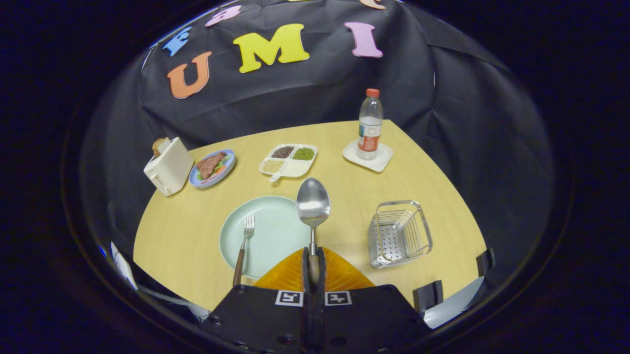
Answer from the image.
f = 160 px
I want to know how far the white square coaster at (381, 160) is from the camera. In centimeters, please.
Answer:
43 centimeters
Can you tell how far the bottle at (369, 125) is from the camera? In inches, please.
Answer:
14 inches
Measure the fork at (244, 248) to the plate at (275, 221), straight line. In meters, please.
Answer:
0.10 meters
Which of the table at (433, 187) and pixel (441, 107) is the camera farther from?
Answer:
pixel (441, 107)
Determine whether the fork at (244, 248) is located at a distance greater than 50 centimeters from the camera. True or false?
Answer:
false
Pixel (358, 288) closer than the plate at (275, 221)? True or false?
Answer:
true
